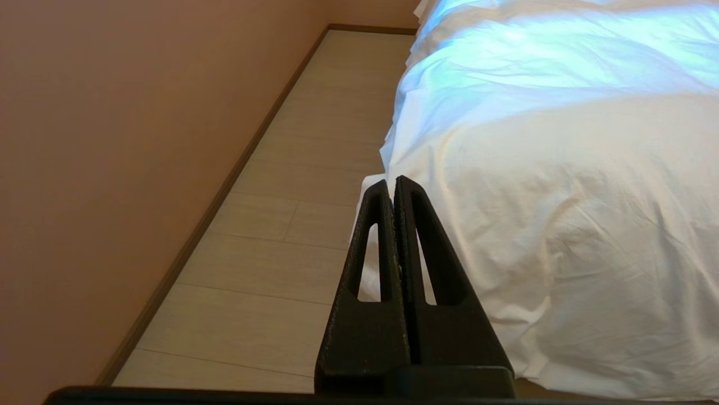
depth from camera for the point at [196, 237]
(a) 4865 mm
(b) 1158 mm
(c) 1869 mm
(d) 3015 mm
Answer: b
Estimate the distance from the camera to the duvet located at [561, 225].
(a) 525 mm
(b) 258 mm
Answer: a
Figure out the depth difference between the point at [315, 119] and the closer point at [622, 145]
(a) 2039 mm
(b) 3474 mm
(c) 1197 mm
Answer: c
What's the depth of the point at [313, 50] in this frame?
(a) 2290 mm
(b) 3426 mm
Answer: a
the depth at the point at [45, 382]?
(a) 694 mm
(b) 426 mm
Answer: a
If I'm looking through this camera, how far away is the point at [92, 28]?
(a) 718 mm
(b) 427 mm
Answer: a
